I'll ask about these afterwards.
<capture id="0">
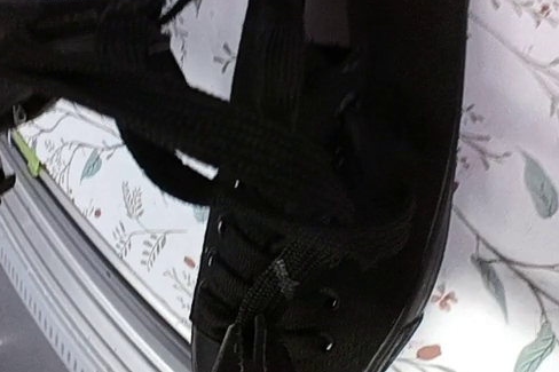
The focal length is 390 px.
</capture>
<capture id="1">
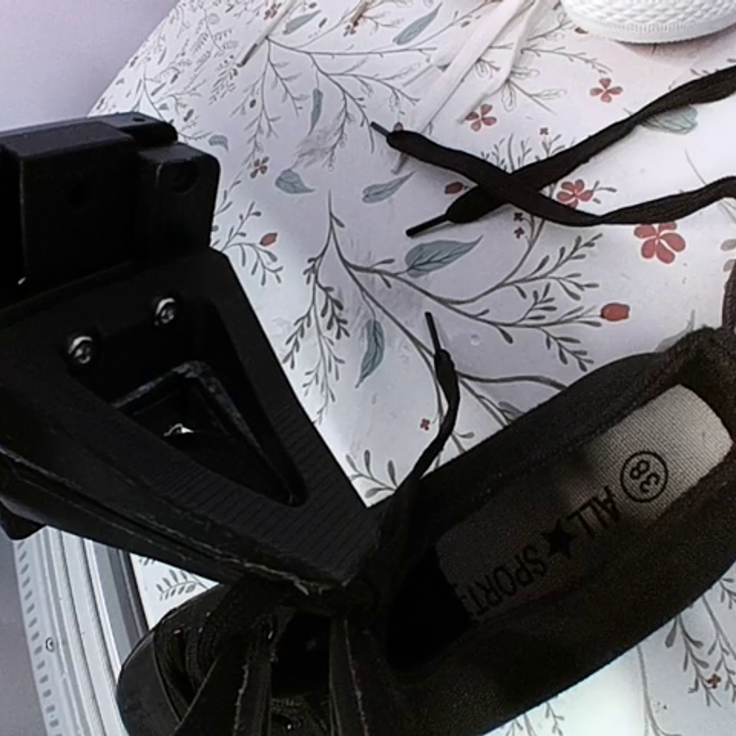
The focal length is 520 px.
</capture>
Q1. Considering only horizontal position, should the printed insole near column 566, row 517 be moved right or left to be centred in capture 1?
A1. left

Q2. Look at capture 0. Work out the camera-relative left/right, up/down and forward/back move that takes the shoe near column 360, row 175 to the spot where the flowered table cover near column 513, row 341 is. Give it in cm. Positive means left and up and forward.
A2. [-7.3, -6.8, +1.6]

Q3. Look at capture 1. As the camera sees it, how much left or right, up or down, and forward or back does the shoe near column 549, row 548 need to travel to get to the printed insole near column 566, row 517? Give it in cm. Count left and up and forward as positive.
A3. [-0.4, +0.9, -0.1]

